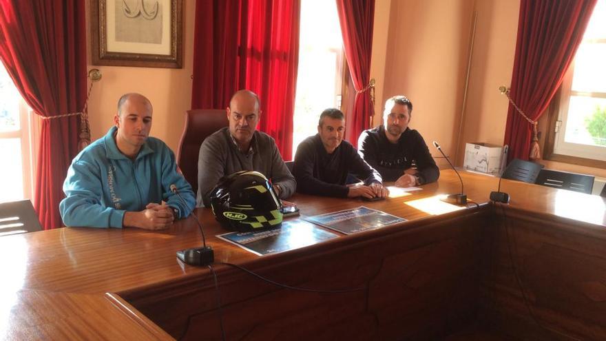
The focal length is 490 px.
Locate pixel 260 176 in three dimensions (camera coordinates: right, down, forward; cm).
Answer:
(-15, 2, 177)

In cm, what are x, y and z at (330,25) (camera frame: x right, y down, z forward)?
(23, -120, 407)

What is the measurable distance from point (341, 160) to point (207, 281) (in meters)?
1.50

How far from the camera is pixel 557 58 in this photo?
3.63 meters

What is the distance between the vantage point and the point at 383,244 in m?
1.90

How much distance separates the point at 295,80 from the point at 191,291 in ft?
8.48

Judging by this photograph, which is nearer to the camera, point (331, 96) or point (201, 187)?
point (201, 187)

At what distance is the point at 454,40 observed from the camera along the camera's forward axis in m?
4.30

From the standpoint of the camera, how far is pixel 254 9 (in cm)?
340

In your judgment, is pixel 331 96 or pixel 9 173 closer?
pixel 9 173

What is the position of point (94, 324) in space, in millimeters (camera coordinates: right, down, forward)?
(-430, 317, 1014)

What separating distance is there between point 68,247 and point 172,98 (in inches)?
72.0

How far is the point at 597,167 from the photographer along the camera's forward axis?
12.0 ft

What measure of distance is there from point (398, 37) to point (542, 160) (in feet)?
5.34

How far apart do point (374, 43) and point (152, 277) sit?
353 centimetres

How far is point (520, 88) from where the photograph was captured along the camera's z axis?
3.90 meters

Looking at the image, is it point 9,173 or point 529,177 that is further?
point 529,177

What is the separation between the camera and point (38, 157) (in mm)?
2613

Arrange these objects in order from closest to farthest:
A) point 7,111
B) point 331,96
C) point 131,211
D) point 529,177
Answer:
point 131,211, point 7,111, point 529,177, point 331,96

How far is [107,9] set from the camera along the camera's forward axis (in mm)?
2779

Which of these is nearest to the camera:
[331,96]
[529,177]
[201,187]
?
[201,187]

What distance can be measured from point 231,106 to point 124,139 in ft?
1.73

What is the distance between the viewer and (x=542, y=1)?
369cm
